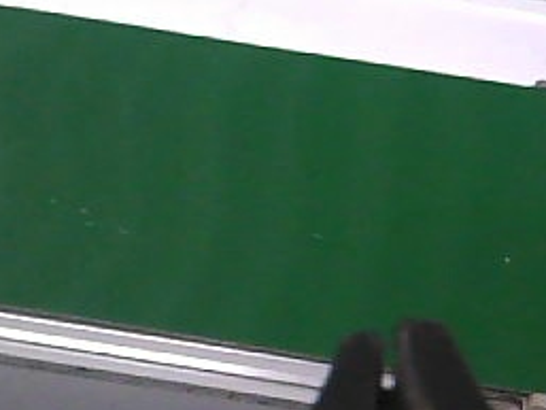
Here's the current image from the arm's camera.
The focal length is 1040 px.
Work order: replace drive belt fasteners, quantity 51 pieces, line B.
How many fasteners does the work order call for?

51 pieces

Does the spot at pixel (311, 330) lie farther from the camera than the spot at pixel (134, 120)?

no

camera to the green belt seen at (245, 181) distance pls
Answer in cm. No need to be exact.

36 centimeters

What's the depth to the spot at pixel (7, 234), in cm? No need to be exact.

34 centimeters

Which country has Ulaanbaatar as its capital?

Ulaanbaatar is the capital of Mongolia.

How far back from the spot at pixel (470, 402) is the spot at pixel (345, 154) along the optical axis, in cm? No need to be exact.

28 centimeters

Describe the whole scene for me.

A wide, flat green surface runs across the photo at a slight tilt, with a bright white area above it and silvery metal rails along its lower side. A few small pale marks are scattered on the green. Two blurry dark shapes, probably gripper fingers, poke in from the bottom edge.

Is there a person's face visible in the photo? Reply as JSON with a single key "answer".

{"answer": "no"}

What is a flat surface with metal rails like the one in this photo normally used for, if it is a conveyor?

A conveyor is normally used to carry items from one place to another.

